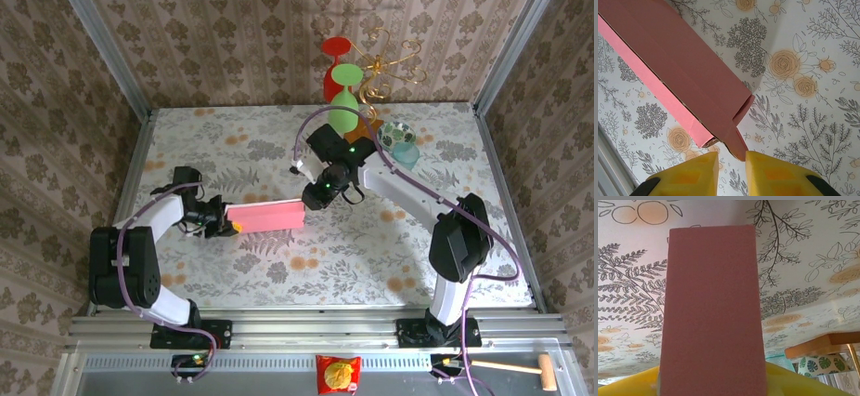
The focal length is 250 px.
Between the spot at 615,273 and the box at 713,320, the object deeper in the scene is the spot at 615,273.
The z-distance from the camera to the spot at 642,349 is 12 inches.
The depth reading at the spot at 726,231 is 3 inches.
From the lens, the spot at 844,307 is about 11 inches away.
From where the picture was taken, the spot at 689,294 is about 3 inches away.
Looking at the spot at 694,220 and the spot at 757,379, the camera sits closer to the spot at 757,379.
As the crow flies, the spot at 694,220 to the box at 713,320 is 2 inches.
